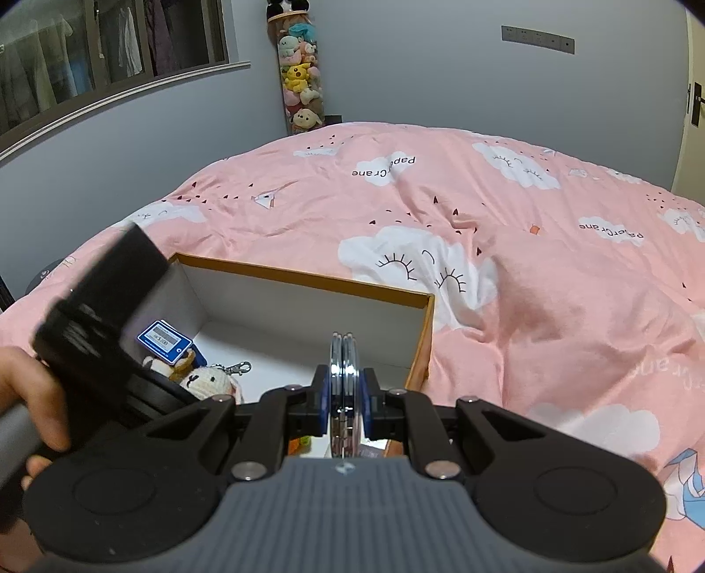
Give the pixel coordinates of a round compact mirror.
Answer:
(344, 379)

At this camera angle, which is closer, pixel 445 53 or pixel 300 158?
pixel 300 158

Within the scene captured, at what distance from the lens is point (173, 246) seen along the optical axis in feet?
1.56

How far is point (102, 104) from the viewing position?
96.4cm

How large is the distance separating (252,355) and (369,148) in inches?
25.14

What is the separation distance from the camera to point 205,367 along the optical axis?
31.3cm

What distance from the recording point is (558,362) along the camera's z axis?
0.25m

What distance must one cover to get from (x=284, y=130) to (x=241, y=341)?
208.3 centimetres

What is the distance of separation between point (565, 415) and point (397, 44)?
207.0 cm

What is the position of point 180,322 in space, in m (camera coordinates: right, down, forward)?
(-0.204, 0.031, 0.376)

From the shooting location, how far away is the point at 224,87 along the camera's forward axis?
151.7 cm

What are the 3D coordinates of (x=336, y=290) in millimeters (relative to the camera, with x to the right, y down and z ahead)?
(-7, -6, 293)

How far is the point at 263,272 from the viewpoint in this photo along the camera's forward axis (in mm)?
312

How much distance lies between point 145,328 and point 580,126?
207.1cm

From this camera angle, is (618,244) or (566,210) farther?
(566,210)

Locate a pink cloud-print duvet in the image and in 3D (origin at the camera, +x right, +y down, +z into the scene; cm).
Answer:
(529, 273), at (20.1, -2.5, 31.9)

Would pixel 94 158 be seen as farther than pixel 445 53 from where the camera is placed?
No

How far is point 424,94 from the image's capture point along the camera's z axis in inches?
65.66

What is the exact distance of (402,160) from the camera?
2.298 feet
